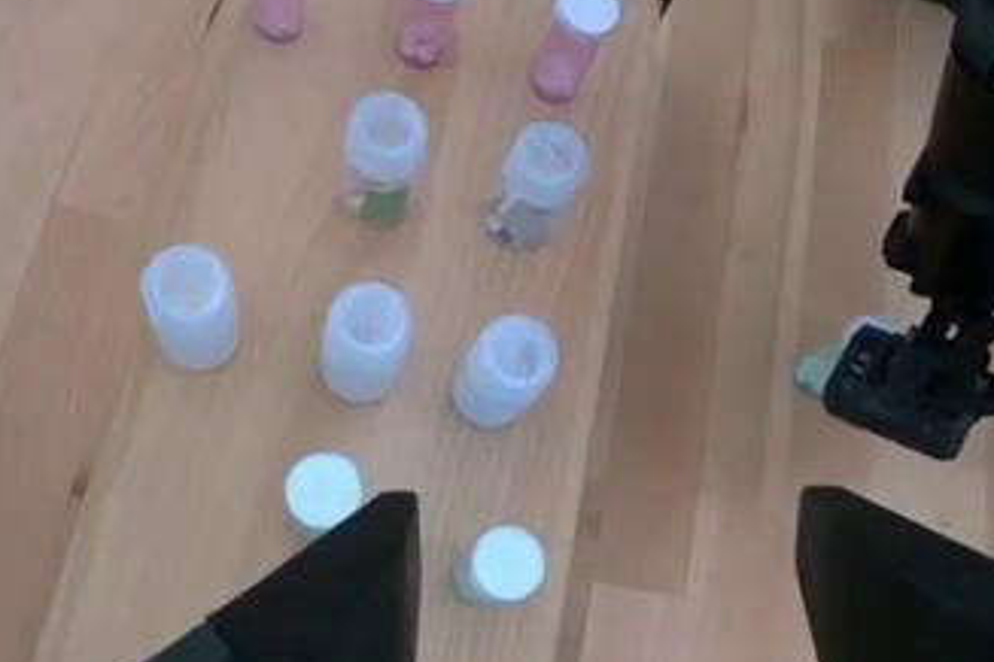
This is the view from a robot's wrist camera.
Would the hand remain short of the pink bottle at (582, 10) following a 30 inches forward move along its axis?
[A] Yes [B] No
B
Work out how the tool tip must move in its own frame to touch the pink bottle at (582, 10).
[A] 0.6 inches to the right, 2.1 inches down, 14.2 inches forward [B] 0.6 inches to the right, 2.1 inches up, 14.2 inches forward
B
